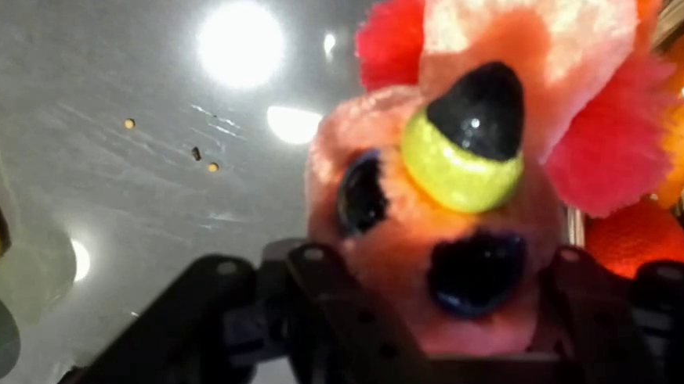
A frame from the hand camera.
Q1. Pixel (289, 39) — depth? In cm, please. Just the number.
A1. 31.7

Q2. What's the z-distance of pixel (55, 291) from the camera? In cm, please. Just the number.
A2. 38.7

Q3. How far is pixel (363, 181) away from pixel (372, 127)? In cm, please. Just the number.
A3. 1.5

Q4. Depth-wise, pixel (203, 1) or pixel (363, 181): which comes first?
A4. pixel (363, 181)

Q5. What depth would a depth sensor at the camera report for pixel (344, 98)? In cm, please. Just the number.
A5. 32.7

